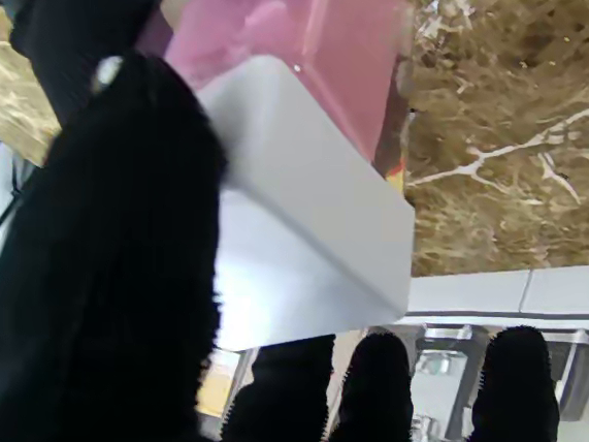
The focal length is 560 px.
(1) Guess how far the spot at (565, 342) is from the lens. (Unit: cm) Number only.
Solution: 62.8
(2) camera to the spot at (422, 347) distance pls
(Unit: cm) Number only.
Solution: 75.0
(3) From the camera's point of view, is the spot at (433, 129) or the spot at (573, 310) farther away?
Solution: spot at (573, 310)
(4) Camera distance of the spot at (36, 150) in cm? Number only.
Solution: 78.9
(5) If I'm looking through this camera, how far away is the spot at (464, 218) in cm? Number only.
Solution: 56.6
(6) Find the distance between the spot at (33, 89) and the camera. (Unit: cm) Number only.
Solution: 65.4
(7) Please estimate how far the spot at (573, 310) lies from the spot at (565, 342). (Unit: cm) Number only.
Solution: 3.8
